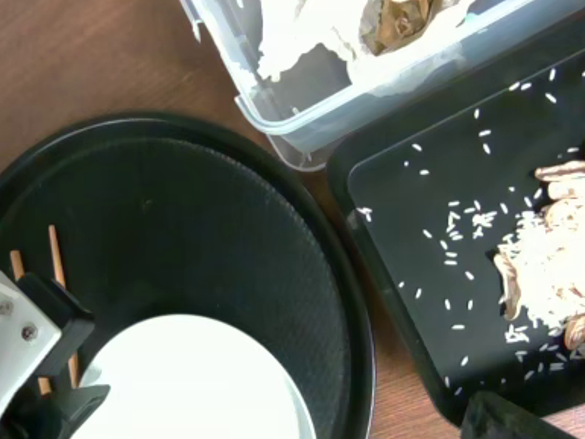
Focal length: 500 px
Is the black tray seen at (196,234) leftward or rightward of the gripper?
left

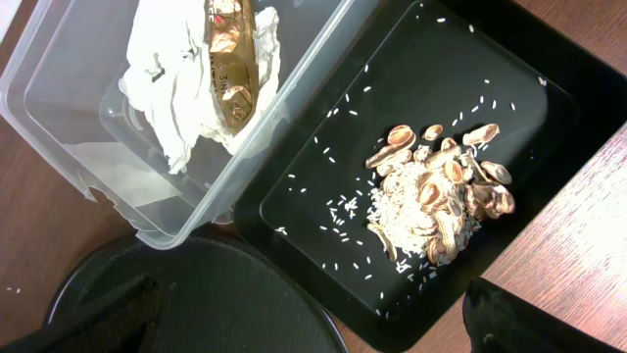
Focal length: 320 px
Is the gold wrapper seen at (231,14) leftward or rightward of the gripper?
left

